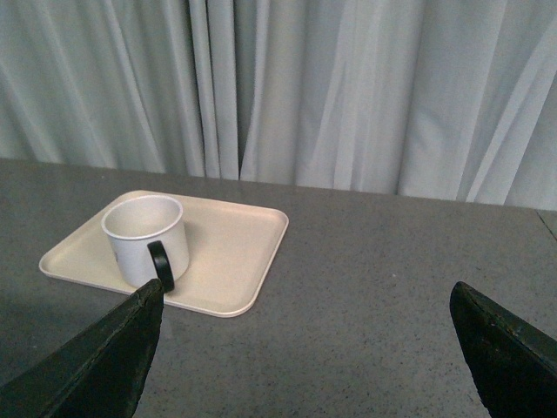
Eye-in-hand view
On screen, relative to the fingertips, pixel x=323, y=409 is lower.
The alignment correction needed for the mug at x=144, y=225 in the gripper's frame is 7 inches left and 7 inches down.
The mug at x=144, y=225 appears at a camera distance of 18 inches.
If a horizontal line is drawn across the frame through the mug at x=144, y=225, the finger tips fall below it.
